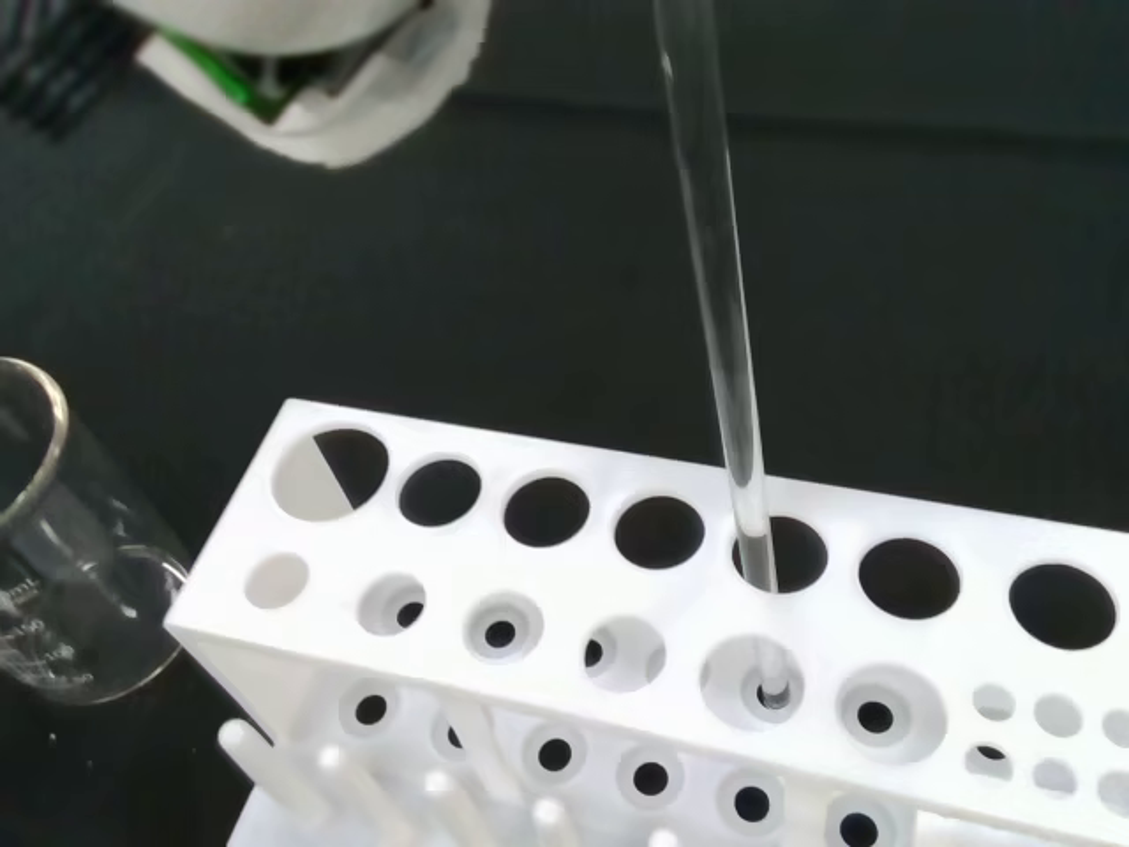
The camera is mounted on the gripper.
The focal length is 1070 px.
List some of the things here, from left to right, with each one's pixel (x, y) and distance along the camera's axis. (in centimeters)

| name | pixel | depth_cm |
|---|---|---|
| clear glass beaker | [90, 574] | 31.3 |
| white test tube rack | [436, 634] | 24.8 |
| glass stirring rod | [685, 29] | 15.7 |

